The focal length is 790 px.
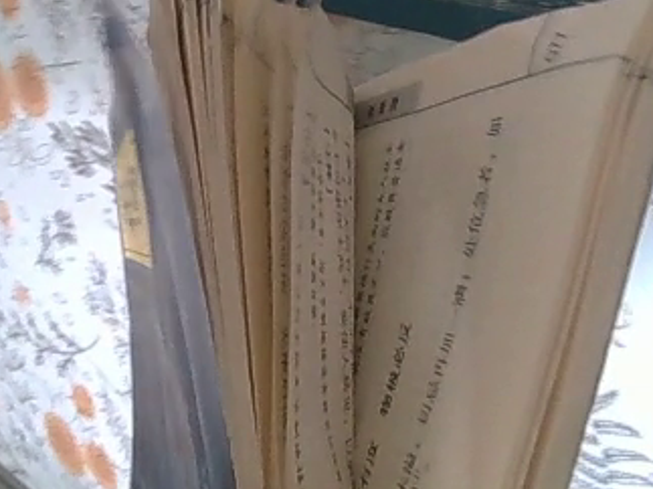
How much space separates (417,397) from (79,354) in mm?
283

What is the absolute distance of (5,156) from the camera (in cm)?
37.3

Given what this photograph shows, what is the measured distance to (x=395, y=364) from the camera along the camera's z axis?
0.468 ft

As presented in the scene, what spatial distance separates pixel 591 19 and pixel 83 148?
9.15 inches

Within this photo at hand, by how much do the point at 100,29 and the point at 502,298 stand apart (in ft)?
0.675

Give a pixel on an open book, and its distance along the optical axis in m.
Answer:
[474, 271], 0.138 m

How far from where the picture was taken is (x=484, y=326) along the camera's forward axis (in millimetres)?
135

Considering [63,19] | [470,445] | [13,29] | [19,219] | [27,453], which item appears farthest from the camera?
[27,453]

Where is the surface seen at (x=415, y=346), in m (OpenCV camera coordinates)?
(0.015, 0.018, 0.142)

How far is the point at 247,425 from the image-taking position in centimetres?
9.4

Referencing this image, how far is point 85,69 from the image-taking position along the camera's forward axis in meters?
0.297

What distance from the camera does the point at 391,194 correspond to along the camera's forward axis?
0.494ft

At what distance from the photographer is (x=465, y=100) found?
5.69 inches

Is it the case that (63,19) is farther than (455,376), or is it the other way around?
(63,19)

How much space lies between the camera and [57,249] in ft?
1.191

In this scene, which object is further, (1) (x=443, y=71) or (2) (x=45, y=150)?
(2) (x=45, y=150)

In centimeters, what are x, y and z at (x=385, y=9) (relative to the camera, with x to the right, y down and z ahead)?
(1.3, -5.3, 18.2)

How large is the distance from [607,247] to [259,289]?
0.193ft
